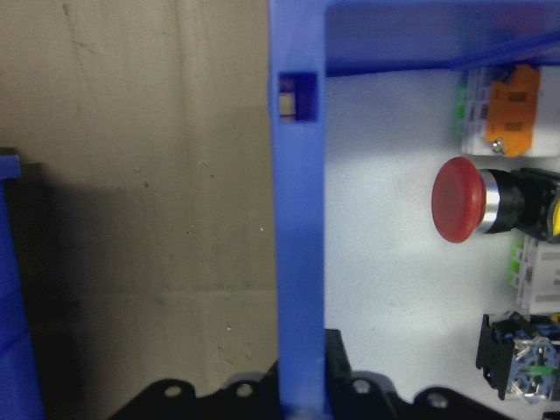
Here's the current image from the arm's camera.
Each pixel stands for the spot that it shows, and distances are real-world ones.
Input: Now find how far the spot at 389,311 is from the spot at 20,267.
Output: 250 millimetres
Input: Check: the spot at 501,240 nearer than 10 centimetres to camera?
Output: No
